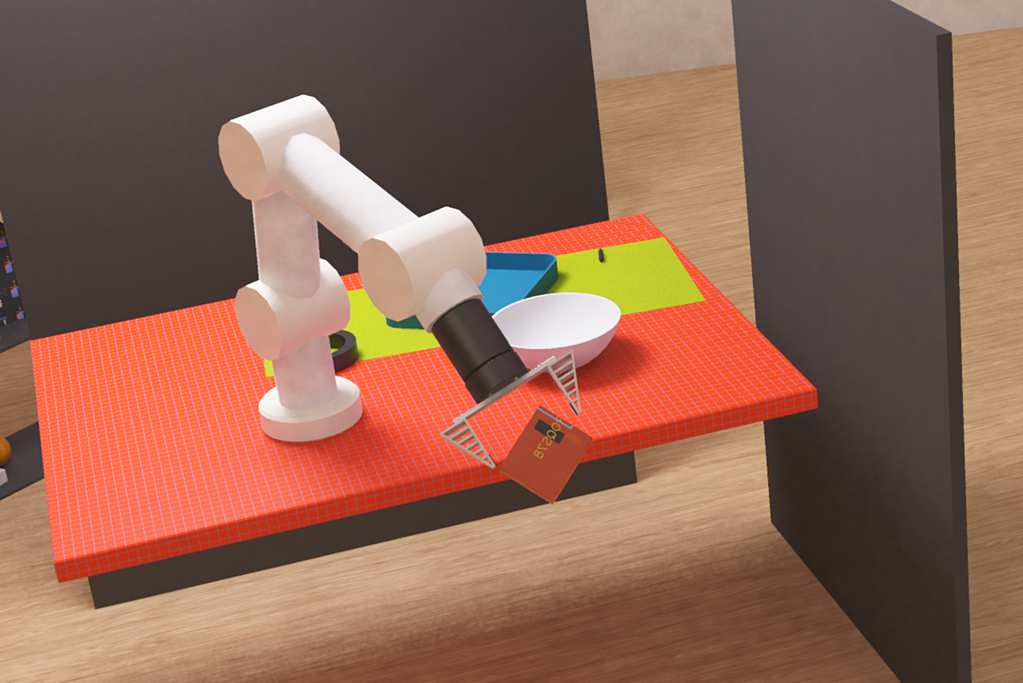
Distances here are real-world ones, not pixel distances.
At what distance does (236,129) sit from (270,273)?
19.5 cm

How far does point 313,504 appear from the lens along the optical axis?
95.23 inches

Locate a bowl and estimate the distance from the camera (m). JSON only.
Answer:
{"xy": [559, 327], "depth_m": 2.754}

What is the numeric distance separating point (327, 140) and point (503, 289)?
22.71 inches

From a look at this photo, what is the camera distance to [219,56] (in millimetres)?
3151

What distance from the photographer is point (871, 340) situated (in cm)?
280.3

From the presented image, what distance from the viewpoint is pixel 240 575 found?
3500 millimetres

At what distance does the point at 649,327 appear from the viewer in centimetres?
276.4

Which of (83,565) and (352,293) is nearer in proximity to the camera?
(83,565)

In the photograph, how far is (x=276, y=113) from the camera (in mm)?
2412

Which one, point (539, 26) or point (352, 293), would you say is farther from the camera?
point (539, 26)

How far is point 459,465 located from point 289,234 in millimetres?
349

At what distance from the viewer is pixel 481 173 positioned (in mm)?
3335

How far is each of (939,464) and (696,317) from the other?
0.384m

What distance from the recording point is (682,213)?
15.811 ft

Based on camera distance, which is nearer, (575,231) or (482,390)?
(482,390)

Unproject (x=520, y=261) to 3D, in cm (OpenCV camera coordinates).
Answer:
(1.4, -11.8, 299.2)

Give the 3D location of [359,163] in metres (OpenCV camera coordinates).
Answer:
(-0.247, -0.288, 3.275)
